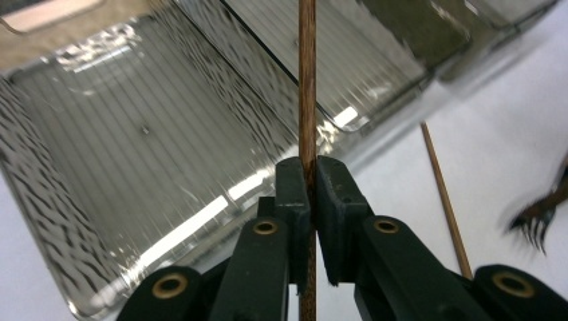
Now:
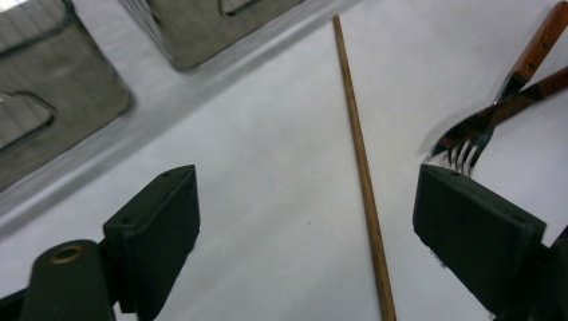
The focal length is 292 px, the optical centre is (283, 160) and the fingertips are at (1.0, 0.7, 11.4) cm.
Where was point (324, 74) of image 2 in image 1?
[420, 166]
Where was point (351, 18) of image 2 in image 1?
[434, 123]
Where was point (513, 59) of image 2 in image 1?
[562, 152]
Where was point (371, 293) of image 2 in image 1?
out of view
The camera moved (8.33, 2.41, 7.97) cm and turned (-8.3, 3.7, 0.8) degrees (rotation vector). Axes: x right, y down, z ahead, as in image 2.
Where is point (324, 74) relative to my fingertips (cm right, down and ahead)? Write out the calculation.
Same point in image 1: (420, 166)
Lens distortion: small
Corrected for the turn = (420, 166) rotated by (8.3, -3.7, -0.8) degrees = (398, 122)
Shift in x = 398 - 324 = 74 px
Pixels from centre = 398 - 283 = 115 px
Depth = (focal length × move right - pixels from centre × move ahead) / shift = (292 × 8.33 - 115 × 7.97) / 74 = (2432.36 - 916.55) / 74 = 1515.81 / 74 = 20.5 cm
Right of the camera = (x - centre x) × depth / focal length = (324 - 283) × 20.5 / 292 = 2.9 cm
Down from the camera = (y - centre y) × depth / focal length = (74 - 160) × 20.5 / 292 = -6.0 cm
From the fingertips = (right, down, depth) - fingertips = (2.9, -6.0, 20.5) - (1.0, 0.7, 11.4) = (1.9, -6.7, 9.1) cm
Between the fingers? no
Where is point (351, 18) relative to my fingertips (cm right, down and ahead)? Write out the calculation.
Same point in image 1: (434, 123)
Lens distortion: small
Corrected for the turn = (434, 123) rotated by (8.3, -3.7, -0.8) degrees = (414, 79)
Shift in x = 414 - 351 = 63 px
Pixels from centre = 414 - 283 = 131 px
Depth = (focal length × move right - pixels from centre × move ahead) / shift = (292 × 8.33 - 131 × 7.97) / 63 = (2432.36 - 1044.07) / 63 = 1388.29 / 63 = 22.0 cm
Right of the camera ≈ 5.2 cm
Down from the camera ≈ -10.9 cm
From the fingertips = (right, down, depth) - fingertips = (5.2, -10.9, 22.0) - (1.0, 0.7, 11.4) = (4.2, -11.6, 10.6) cm
Between the fingers? no
